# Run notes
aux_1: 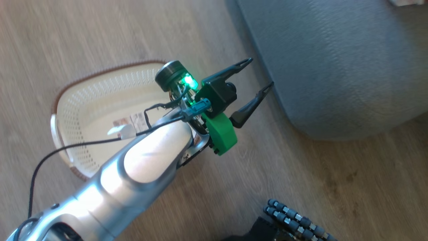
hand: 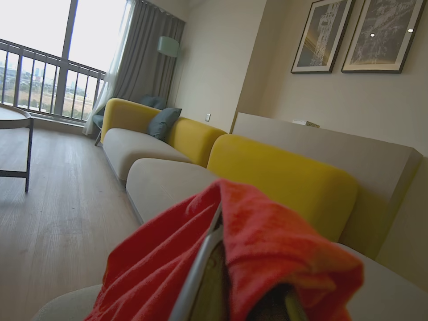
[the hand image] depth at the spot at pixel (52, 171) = 6 feet
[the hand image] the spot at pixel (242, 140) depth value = 5 feet
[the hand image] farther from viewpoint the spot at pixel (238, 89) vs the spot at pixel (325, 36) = The spot at pixel (238, 89)
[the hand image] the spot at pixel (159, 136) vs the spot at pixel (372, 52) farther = The spot at pixel (159, 136)
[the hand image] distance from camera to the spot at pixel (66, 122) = 10 feet
